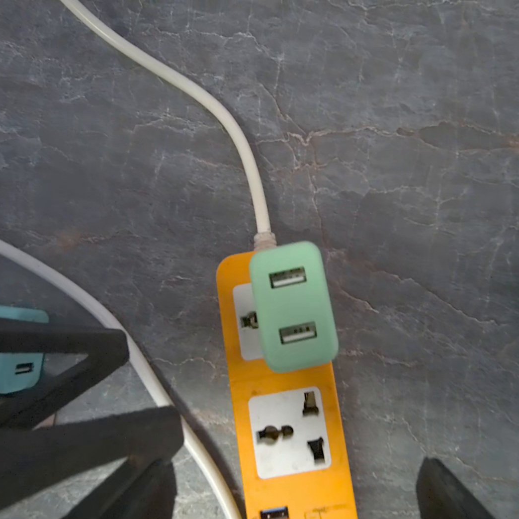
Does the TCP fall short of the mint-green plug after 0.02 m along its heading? Yes.
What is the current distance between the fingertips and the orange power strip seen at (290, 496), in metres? 0.067 m.
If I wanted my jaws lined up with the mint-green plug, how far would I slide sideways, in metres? 0.001 m right.
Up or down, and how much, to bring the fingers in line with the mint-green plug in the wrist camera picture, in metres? 0.030 m up.
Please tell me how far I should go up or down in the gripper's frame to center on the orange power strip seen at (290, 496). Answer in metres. 0.058 m down.
